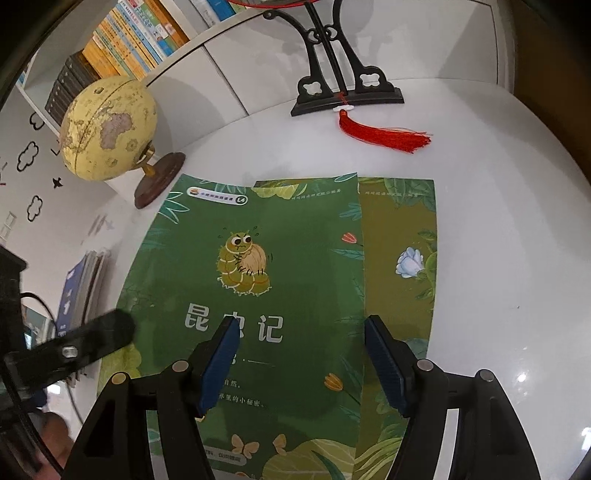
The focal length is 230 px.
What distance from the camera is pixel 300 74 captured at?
0.275m

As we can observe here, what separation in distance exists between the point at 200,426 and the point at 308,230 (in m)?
0.146

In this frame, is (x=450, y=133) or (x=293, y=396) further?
(x=450, y=133)

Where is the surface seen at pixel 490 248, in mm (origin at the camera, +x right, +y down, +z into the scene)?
(129, -9, 113)

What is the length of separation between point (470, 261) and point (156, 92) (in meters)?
0.523

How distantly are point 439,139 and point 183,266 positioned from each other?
255 millimetres

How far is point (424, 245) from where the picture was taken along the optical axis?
13.1 centimetres

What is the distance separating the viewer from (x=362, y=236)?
14.8 centimetres

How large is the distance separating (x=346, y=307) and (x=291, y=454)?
0.302 feet

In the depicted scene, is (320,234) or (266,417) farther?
(320,234)

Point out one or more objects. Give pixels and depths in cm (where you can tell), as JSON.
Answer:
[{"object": "black fan stand", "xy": [344, 92], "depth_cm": 23.4}, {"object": "olive-green book", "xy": [401, 259], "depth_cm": 13.3}, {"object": "red tassel", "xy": [384, 135], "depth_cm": 19.0}, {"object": "bookshelf", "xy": [122, 41]}]

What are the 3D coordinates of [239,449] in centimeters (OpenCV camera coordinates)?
(-3.3, 10.5, 9.3)

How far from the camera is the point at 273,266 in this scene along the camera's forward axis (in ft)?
0.487

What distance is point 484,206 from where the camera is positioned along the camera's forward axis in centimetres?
12.6

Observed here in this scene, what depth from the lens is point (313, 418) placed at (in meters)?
0.101

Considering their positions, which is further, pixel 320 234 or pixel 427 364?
pixel 320 234

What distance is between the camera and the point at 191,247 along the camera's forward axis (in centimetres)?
15.8

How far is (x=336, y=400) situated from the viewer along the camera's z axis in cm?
10.4
